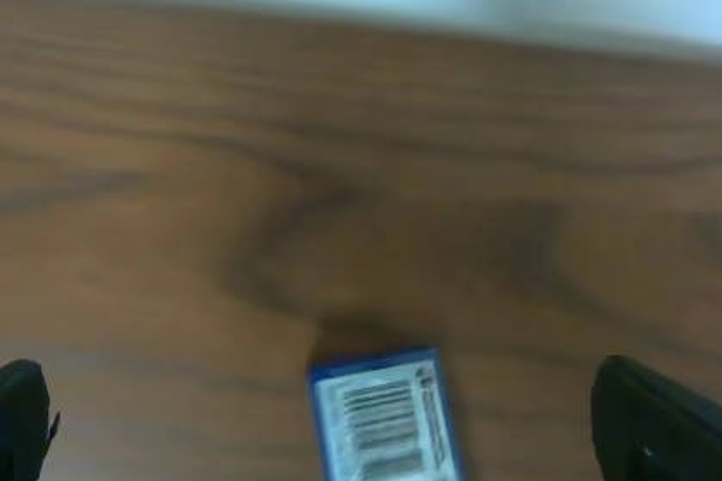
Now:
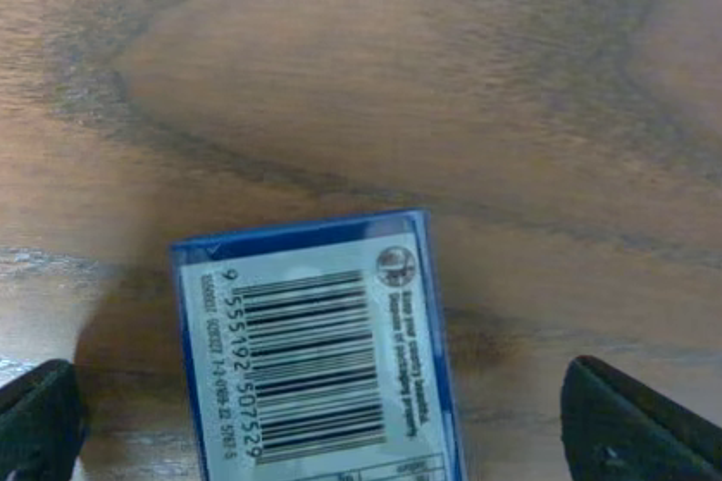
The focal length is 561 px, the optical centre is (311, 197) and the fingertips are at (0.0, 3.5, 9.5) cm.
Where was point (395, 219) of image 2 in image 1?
[424, 353]
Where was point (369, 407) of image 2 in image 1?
[416, 453]
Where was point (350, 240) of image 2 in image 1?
[402, 364]
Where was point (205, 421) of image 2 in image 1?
[333, 464]
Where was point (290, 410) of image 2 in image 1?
[376, 456]
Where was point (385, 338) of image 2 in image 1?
[421, 415]
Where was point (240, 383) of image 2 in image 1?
[350, 442]
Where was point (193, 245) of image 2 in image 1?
[322, 370]
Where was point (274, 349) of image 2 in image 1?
[366, 422]
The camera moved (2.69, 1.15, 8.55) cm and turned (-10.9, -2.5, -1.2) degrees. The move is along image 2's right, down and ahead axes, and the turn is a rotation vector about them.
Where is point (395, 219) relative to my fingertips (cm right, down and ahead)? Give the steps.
Same point in image 1: (424, 353)
Lens distortion: small
With the camera's turn undone = (424, 353) rotated by (10.9, 2.5, 1.2) degrees = (443, 246)
Parallax in x = 443 − 395 = 48 px
Pixels from centre = 443 − 311 = 132 px
Depth = (focal length × move right − pixels from centre × move ahead) ÷ parallax = (561 × 2.69 − 132 × 8.55) ÷ 48 = (1509.09 − 1128.6) ÷ 48 = 380.49 ÷ 48 = 7.9 cm
Right of the camera = (x − centre x) × depth ÷ focal length = (395 − 311) × 7.9 ÷ 561 = 1.2 cm
Down from the camera = (y − centre y) × depth ÷ focal length = (219 − 197) × 7.9 ÷ 561 = 0.3 cm
From the fingertips = (right, down, depth) − fingertips = (1.2, 0.3, 7.9) − (0.0, 3.5, 9.5) = (1.2, -3.2, -1.6) cm
Would the fingertips close on that exact spot? no
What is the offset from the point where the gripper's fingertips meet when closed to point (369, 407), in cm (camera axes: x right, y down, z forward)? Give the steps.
Same point in image 1: (416, 453)
Lens distortion: small
With the camera's turn undone = (416, 453) rotated by (10.9, 2.5, 1.2) degrees = (430, 337)
Parallax in y = 337 − 407 = -70 px
Pixels from centre = 337 − 197 = 140 px
Depth = (focal length × move down − pixels from centre × move ahead) ÷ parallax = (561 × 1.15 − 140 × 8.55) ÷ (-70) = (645.15 − 1197) ÷ (-70) = -551.85 ÷ (-70) = 7.9 cm
Right of the camera = (x − centre x) × depth ÷ focal length = (369 − 311) × 7.9 ÷ 561 = 0.8 cm
Down from the camera = (y − centre y) × depth ÷ focal length = (407 − 197) × 7.9 ÷ 561 = 3.0 cm
From the fingertips = (right, down, depth) − fingertips = (0.8, 3.0, 7.9) − (0.0, 3.5, 9.5) = (0.8, -0.5, -1.6) cm
Would the fingertips close on that exact spot? maybe
